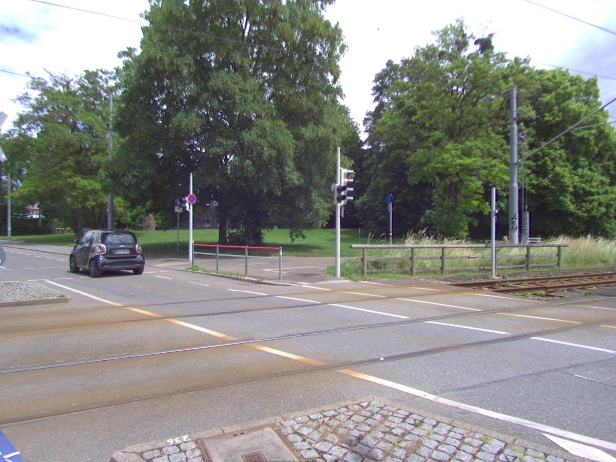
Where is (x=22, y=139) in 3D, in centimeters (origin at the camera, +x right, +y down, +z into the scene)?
(-2711, -846, 3490)

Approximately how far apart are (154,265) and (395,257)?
8.53 m

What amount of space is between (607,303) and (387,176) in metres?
27.5

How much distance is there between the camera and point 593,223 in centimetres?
3220

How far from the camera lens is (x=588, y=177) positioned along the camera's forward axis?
31593 millimetres

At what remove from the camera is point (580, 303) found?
7.65 m

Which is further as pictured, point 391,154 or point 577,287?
point 391,154

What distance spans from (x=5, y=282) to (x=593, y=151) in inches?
1518

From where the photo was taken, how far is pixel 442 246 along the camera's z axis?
1642cm

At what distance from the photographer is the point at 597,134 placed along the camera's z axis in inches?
1263

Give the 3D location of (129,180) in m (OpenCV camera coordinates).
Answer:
(-9.49, -2.60, 19.86)

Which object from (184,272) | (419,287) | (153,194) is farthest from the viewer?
(153,194)

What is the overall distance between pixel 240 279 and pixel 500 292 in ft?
21.1

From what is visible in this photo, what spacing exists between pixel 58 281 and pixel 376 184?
104 ft

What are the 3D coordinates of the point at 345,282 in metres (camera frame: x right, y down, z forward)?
(0.97, 1.32, 10.14)

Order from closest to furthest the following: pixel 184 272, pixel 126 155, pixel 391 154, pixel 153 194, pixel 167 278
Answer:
pixel 167 278, pixel 184 272, pixel 126 155, pixel 153 194, pixel 391 154

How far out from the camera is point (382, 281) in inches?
399

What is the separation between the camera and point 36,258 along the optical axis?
15301 millimetres

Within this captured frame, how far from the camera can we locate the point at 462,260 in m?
15.0

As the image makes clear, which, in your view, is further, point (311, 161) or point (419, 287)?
point (311, 161)

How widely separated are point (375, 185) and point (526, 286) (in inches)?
1067

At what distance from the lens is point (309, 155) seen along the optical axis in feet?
70.8
